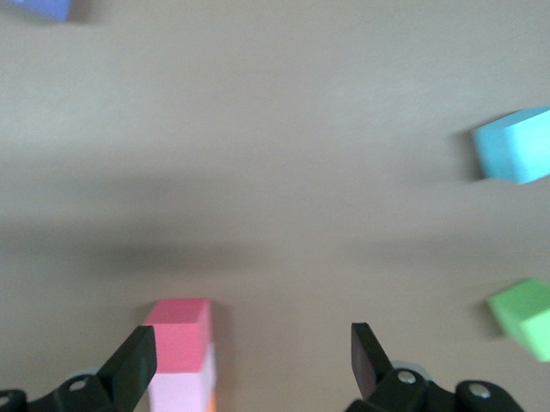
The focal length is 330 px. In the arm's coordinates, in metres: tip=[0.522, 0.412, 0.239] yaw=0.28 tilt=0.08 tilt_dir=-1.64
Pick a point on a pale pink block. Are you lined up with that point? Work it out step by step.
Pale pink block: pixel (174, 392)
Spot straight below the gripper: (271, 220)
Error right in the picture ≈ -0.106 m
Error up in the picture ≈ -0.179 m
Picture right, in the arm's axes = (cos(yaw), sin(yaw)) = (cos(0.28), sin(0.28)) = (0.961, 0.276)
Picture up, in the arm's axes = (-sin(yaw), cos(yaw)) = (-0.276, 0.961)
Move = error right × picture right + error up × picture up = -0.106 × (0.961, 0.276) + (-0.179) × (-0.276, 0.961) = (-0.052, -0.201) m
Goal = tip + move = (0.522, 0.412) + (-0.052, -0.201) = (0.470, 0.211) m
Length of the move = √((-0.052)² + (-0.201)²) = 0.208 m
Lined up (within 0.02 m)? 0.208 ≥ 0.02, so no
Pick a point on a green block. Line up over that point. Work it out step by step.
Green block: pixel (520, 308)
Spot straight below the gripper: (271, 220)
Error right in the picture ≈ 0.286 m
Error up in the picture ≈ -0.099 m
Picture right, in the arm's axes = (cos(yaw), sin(yaw)) = (cos(0.28), sin(0.28)) = (0.961, 0.276)
Picture up, in the arm's axes = (-sin(yaw), cos(yaw)) = (-0.276, 0.961)
Move = error right × picture right + error up × picture up = 0.286 × (0.961, 0.276) + (-0.099) × (-0.276, 0.961) = (0.302, -0.016) m
Goal = tip + move = (0.522, 0.412) + (0.302, -0.016) = (0.824, 0.396) m
Length of the move = √(0.302² + (-0.016)²) = 0.302 m
Lined up already (within 0.02 m)? 0.302 ≥ 0.02, so no
